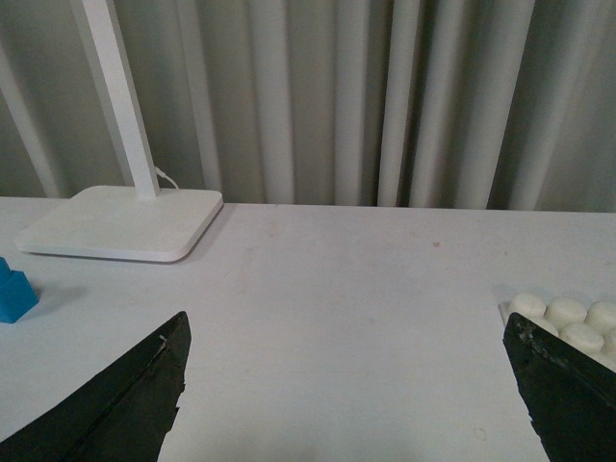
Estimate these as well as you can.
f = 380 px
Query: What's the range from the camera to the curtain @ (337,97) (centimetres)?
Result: Approximately 51.3 cm.
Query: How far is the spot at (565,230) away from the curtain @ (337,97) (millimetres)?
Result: Approximately 338 mm.
